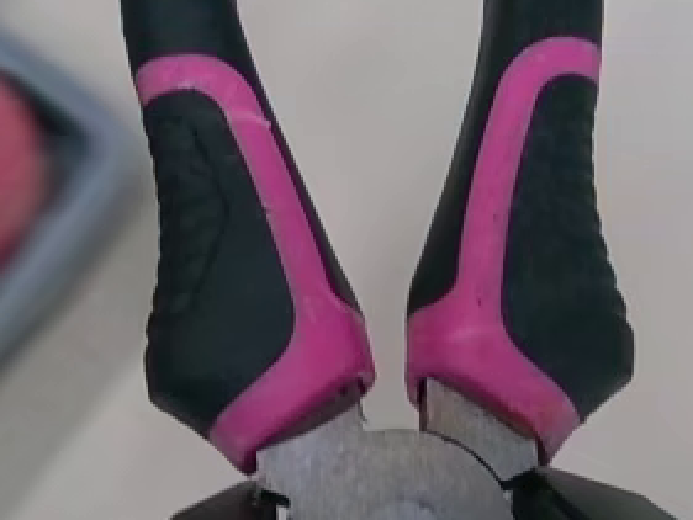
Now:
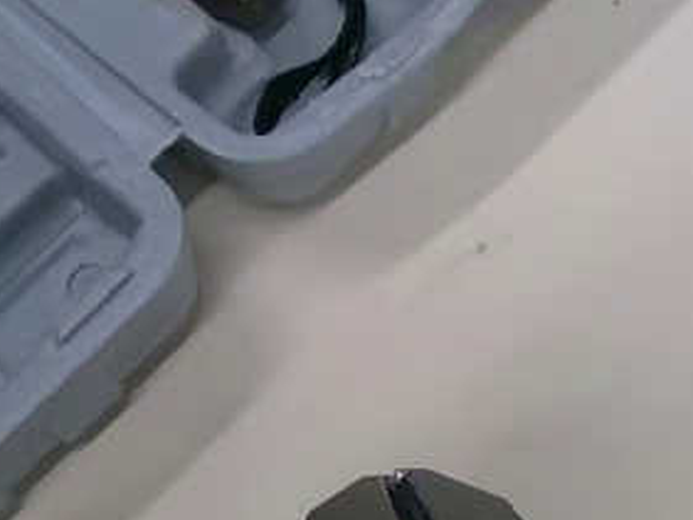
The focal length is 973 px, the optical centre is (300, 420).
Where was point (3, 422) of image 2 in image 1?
out of view
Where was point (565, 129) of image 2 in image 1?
[40, 488]
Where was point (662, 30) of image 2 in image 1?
[124, 378]
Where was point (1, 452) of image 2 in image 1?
out of view
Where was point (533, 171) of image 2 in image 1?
out of view
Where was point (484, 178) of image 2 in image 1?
out of view
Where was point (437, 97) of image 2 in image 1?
out of view
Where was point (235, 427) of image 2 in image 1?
out of view
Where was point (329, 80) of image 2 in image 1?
out of view
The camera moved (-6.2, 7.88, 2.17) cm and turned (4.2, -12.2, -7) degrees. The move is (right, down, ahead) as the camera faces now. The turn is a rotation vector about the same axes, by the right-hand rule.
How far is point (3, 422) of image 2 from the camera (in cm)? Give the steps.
Same point in image 1: out of view, so can't triangulate
Depth by eye ≈ 15.3 cm
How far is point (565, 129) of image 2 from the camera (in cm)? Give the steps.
Same point in image 1: (40, 488)
Lens distortion: small
Without the rotation = (40, 488) rotated by (-4.2, 12.2, 7) degrees = (241, 538)
Shift in y = 538 - 129 = 409 px
Pixels from centre = 538 - 420 = 118 px
Depth = (focal length · move down - pixels from centre · move ahead) / shift = (973 · 7.88 - 118 · 2.17) / 409 = (7667.24 - 256.06) / 409 = 7411.18 / 409 = 18.1 cm
